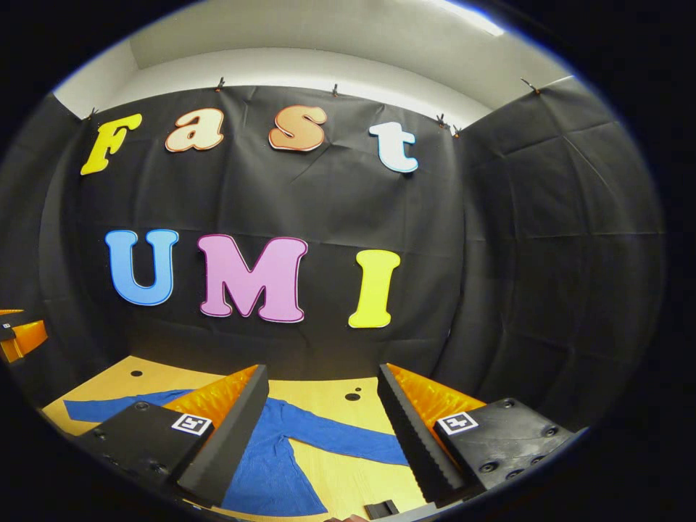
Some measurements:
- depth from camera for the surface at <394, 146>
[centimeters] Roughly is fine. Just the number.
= 79
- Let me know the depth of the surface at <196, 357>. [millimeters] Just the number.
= 682
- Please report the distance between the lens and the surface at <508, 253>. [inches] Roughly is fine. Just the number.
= 28
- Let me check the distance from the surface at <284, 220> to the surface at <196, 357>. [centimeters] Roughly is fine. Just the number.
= 69
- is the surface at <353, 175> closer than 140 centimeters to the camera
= yes
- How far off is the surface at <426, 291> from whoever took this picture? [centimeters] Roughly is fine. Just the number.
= 86
